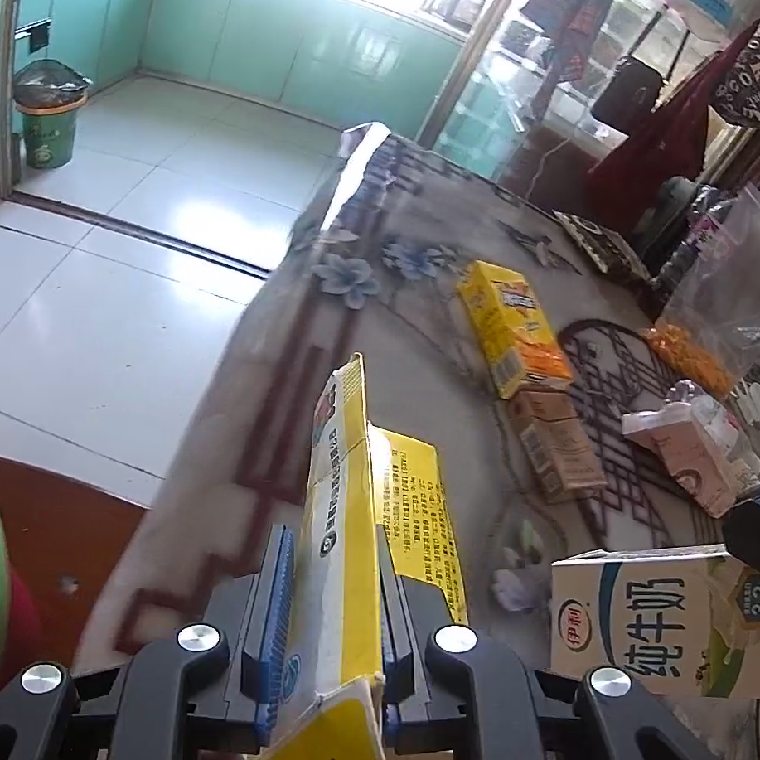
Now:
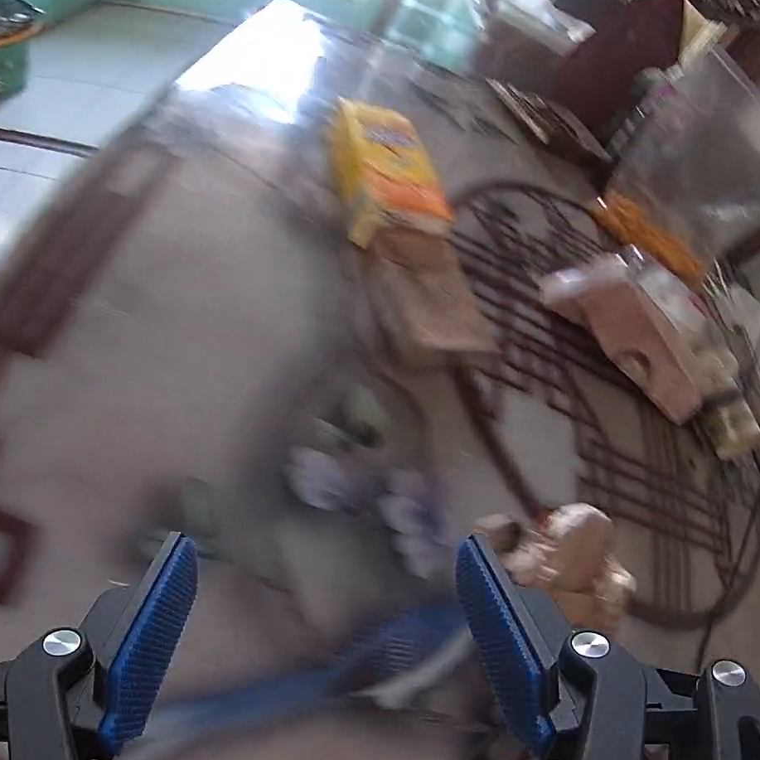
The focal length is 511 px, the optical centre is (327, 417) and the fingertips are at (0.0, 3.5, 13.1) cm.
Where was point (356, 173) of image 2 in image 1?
[502, 338]
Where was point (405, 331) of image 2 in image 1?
[552, 476]
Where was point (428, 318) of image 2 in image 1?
[565, 464]
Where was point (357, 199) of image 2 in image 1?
[505, 361]
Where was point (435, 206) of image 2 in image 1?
[561, 368]
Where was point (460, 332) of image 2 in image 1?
[585, 473]
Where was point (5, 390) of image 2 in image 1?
[272, 535]
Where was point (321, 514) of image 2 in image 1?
[514, 614]
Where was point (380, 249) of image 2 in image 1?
[524, 405]
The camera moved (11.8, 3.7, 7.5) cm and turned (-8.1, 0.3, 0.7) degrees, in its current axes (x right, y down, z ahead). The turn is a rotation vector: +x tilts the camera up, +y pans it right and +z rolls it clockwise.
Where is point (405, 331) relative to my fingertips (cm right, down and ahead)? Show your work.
Same point in image 1: (552, 476)
Lens distortion: too large to triangulate
Estimated depth ≈ 27.0 cm
Right of the camera = (x - centre x) × depth / focal length = (405 - 327) × 27.0 / 511 = 4.1 cm
Down from the camera = (y - centre y) × depth / focal length = (331 - 417) × 27.0 / 511 = -4.5 cm
From the fingertips = (right, down, depth) - fingertips = (4.1, -4.5, 27.0) - (0.0, 3.5, 13.1) = (4.1, -8.0, 13.9) cm
Is that point where the fingertips would close? no
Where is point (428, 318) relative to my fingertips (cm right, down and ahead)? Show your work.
Same point in image 1: (565, 464)
Lens distortion: too large to triangulate
Estimated depth ≈ 27.0 cm
Right of the camera ≈ 5.5 cm
Down from the camera ≈ -5.4 cm
From the fingertips = (right, down, depth) - fingertips = (5.5, -5.4, 27.0) - (0.0, 3.5, 13.1) = (5.5, -8.9, 13.9) cm
Is that point where the fingertips would close? no
